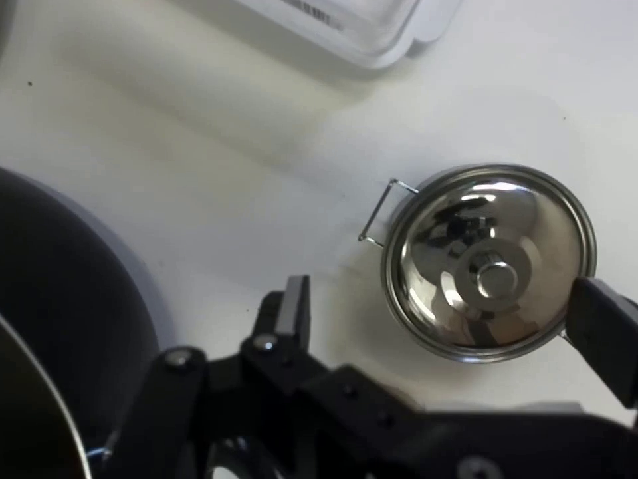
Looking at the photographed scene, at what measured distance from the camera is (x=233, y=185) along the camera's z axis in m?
0.26

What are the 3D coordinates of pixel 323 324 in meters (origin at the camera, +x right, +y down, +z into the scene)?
(0.003, 0.049, 0.281)

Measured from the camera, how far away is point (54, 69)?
25.1cm

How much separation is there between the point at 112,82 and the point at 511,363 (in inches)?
10.42

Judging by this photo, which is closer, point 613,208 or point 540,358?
point 613,208

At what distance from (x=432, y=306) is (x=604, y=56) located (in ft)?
0.49

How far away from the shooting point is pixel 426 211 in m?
0.22

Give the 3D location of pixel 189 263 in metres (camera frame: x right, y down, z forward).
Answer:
(-0.072, 0.014, 0.276)

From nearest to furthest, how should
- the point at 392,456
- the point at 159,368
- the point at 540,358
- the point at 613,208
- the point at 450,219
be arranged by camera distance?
1. the point at 392,456
2. the point at 159,368
3. the point at 450,219
4. the point at 613,208
5. the point at 540,358

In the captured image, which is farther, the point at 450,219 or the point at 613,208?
the point at 613,208

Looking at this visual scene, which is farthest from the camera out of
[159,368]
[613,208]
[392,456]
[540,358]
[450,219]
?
[540,358]

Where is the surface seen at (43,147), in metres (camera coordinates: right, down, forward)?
(-0.142, -0.048, 0.262)

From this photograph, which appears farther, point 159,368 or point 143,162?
point 143,162

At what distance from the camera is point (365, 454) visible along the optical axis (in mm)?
81

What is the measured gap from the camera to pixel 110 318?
0.22 meters

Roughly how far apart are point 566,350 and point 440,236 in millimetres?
121

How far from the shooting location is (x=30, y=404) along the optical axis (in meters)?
0.31

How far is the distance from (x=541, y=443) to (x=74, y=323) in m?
0.18

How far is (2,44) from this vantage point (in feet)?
0.81

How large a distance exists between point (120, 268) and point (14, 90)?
0.340 feet

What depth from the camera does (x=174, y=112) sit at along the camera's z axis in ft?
0.83

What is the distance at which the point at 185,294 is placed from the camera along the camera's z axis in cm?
28.1

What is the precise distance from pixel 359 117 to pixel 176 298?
14.3cm
